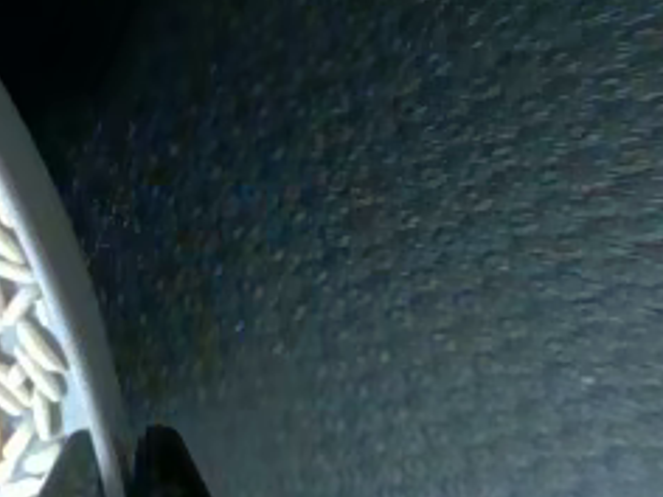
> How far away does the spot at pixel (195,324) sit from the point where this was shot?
Approx. 13.9 cm.
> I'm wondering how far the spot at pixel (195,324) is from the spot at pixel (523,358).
Approx. 4.6 cm.
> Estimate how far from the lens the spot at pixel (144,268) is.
Approx. 13.6 cm.
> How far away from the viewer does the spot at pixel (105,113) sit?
Approx. 12.6 cm.
